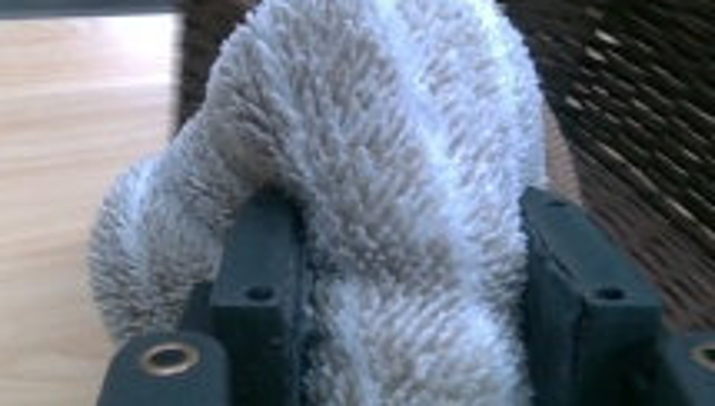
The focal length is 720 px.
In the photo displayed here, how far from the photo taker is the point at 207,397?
0.210 feet

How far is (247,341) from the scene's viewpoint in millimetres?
74

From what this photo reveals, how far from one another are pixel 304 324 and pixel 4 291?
209mm

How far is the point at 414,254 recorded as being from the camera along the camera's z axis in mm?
88

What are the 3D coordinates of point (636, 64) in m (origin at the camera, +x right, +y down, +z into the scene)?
(0.146, -0.073, 0.383)

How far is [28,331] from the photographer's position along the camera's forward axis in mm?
245

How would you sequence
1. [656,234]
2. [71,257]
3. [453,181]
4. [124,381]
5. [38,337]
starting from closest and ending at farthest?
[124,381] < [453,181] < [38,337] < [71,257] < [656,234]

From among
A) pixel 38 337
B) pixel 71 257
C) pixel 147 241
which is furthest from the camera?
pixel 71 257

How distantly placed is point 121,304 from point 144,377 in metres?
0.062

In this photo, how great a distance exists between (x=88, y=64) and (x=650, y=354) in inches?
14.31

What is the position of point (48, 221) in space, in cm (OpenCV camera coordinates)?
(-12.6, 0.7, 28.8)

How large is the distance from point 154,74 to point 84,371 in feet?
0.656

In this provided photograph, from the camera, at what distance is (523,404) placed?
3.40 inches

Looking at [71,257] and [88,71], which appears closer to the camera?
[71,257]

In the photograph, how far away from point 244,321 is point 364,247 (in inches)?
0.83

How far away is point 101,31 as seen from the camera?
0.413 metres

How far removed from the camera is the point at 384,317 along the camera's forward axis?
0.086m

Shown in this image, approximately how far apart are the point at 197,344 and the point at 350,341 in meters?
0.021

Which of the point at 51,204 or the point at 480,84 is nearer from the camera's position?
the point at 480,84

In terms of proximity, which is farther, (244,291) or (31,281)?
(31,281)

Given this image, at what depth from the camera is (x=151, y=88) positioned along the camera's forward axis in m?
0.381

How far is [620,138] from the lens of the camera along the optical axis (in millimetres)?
395

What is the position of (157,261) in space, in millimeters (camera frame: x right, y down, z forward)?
(-33, 10, 117)
